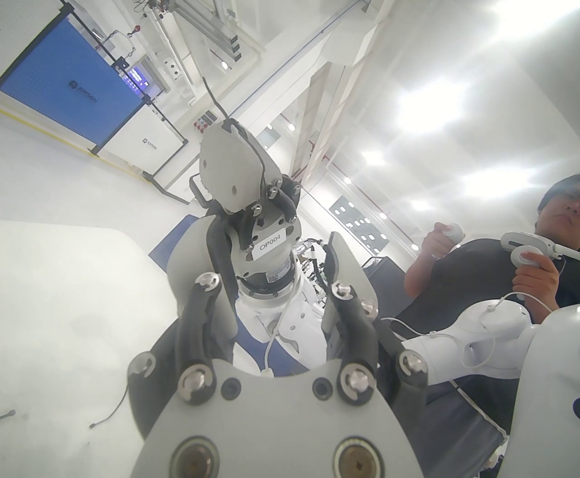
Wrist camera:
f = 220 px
please estimate depth for the point at 166,365
A) 0.4 feet B) 0.1 feet C) 0.9 feet D) 0.2 feet
Answer: D
Which of the two, the point at 275,78 or the point at 387,88, is further from the camera?
A) the point at 275,78 B) the point at 387,88
Answer: B
i need the depth for the point at 443,210
A) 20.2 feet B) 90.0 feet C) 42.6 feet D) 9.6 feet
Answer: A
The point at 187,198: less than 6.8 feet from camera?
A) Yes B) No
Answer: B
Give me the range from the camera to the point at 133,36.
A) 12.4 feet B) 6.0 feet
Answer: A
Find the distance between the point at 509,164 and the camera.
A) 29.6 feet B) 13.8 feet C) 6.4 feet D) 3.0 feet
Answer: B
